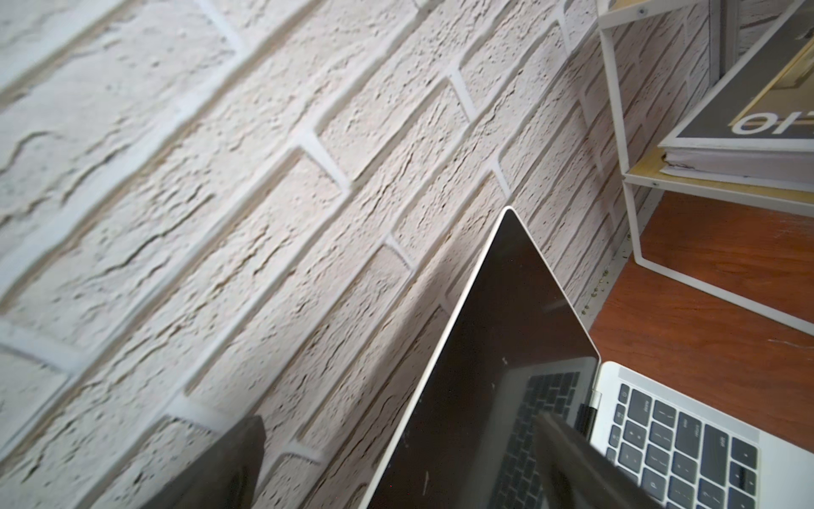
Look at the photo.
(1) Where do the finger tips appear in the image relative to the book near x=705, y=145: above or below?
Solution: below
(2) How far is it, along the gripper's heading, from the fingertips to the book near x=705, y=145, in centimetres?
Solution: 23.0
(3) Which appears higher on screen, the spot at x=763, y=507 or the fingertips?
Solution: the fingertips
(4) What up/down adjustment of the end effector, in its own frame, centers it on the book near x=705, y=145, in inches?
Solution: up 2.2
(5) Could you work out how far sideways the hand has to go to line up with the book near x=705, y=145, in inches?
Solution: right 11.6
